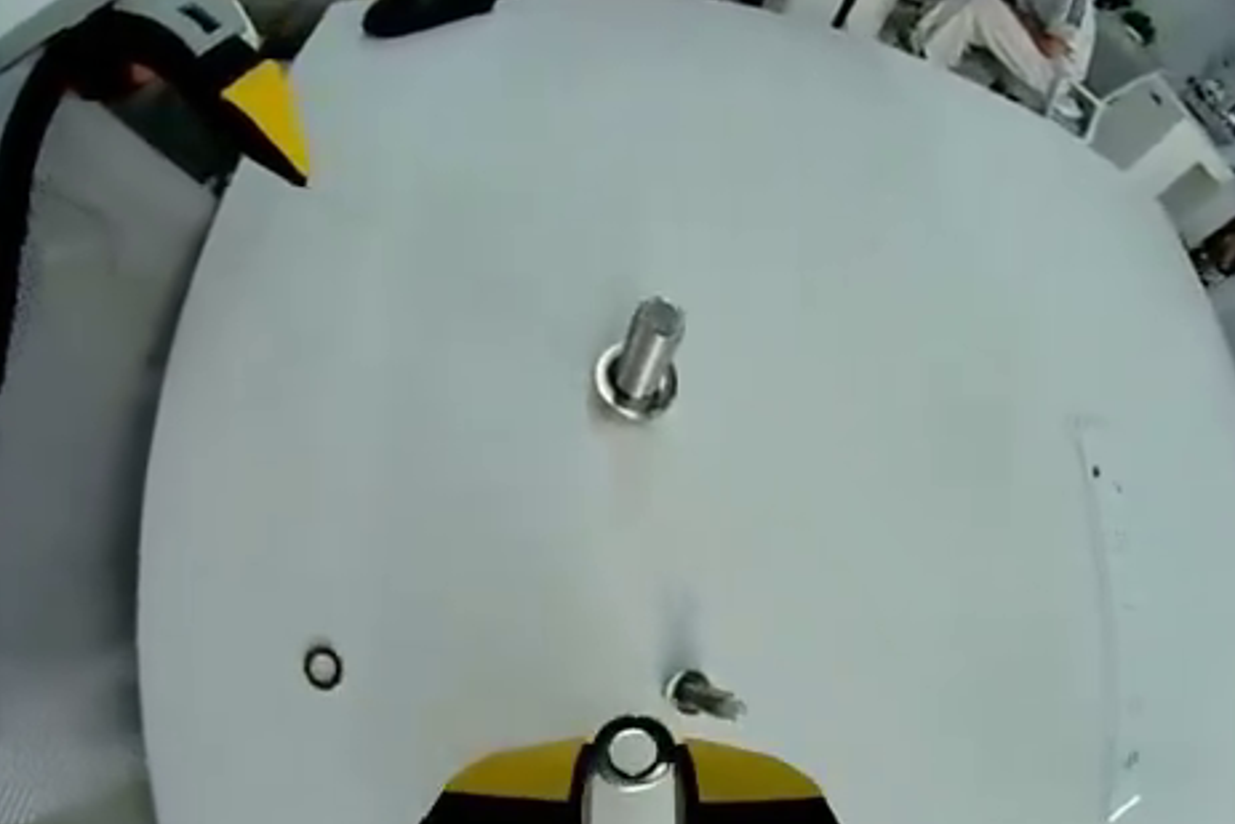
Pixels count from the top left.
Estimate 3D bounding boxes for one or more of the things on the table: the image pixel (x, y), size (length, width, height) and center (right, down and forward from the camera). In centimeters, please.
1. metal bolt: [692, 692], [1.4, 1.4, 5.1], [2.9, 10.1, 18.4] cm
2. metal bolt: [636, 380], [3.3, 2.3, 6.5], [0.8, -1.7, 22.3] cm

